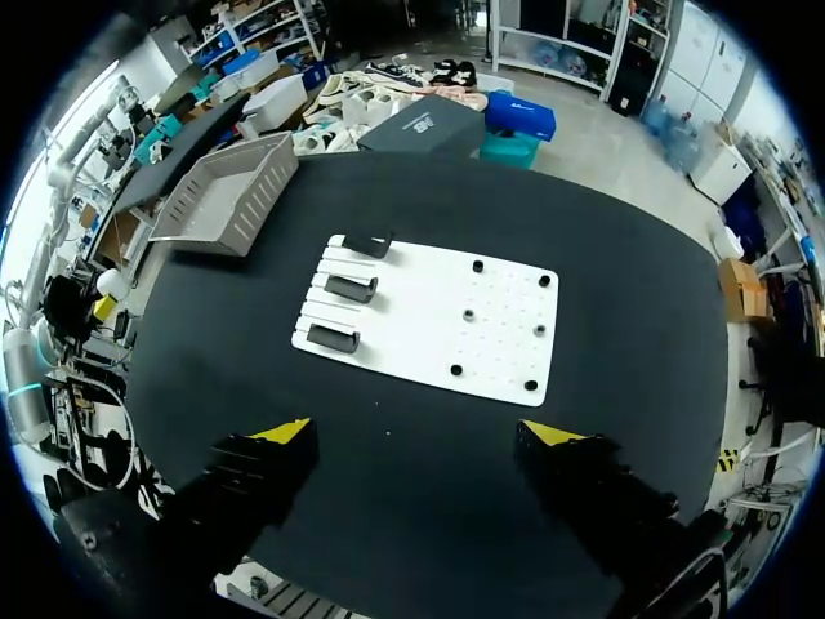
> 80 mm of clearance, enough for the board?
No.
> Find the depth of the board. Use mm.
Roughly 282 mm.
